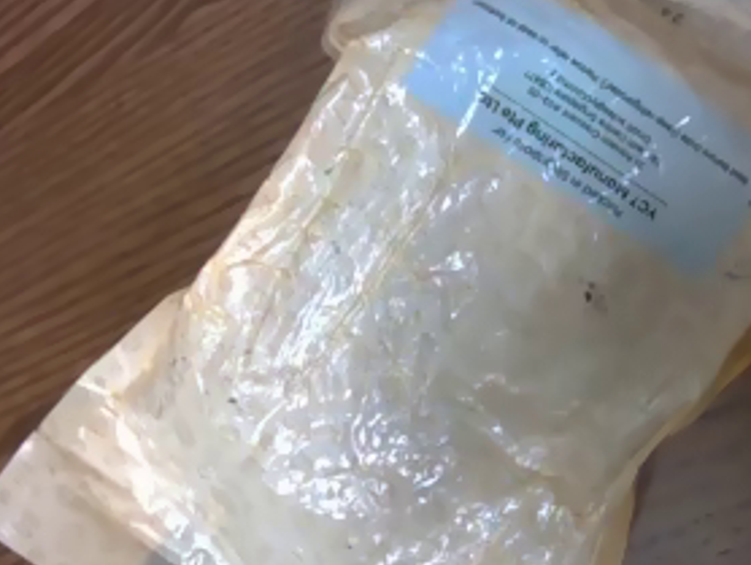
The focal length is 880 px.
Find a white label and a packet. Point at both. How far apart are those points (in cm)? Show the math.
White label: pixel (544, 85), depth ≈ 18.3 cm
Packet: pixel (603, 163), depth ≈ 18.7 cm
Difference across the image ≈ 2.0 cm
Depth difference = 18.7 - 18.3 = 0.4 cm
Straight-line distance = √(difference across the image² + depth difference²) = √(2.0² + 0.4²) = 2.0 cm
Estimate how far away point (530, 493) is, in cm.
20.6
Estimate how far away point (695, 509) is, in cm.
23.8
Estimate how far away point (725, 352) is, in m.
0.197
